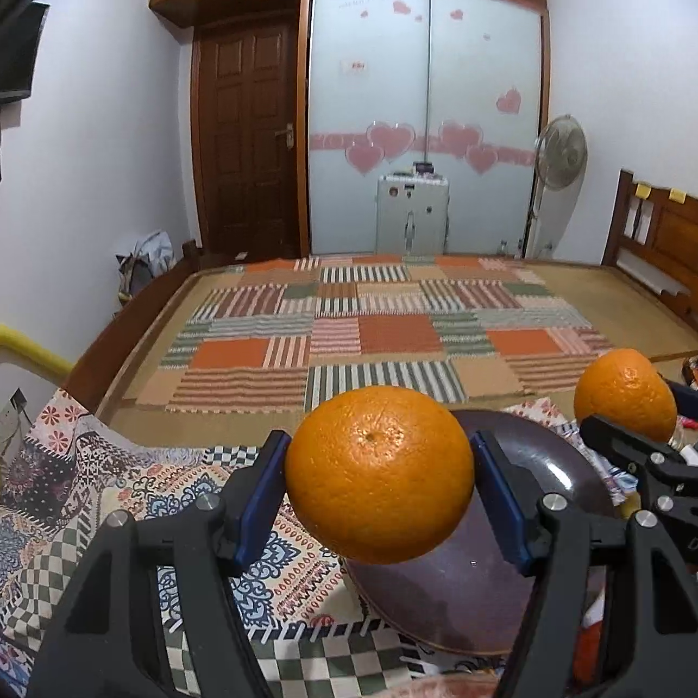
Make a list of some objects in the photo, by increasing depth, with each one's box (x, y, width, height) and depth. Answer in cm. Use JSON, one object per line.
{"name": "dark purple plate", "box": [345, 410, 270, 246], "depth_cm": 15.6}
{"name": "patterned cloth", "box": [133, 256, 478, 158], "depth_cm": 76.0}
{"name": "electric fan", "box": [525, 115, 63, 142], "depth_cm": 130.9}
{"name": "white suitcase", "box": [376, 173, 73, 82], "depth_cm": 156.3}
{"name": "brown wooden door", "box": [193, 17, 106, 244], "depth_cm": 175.7}

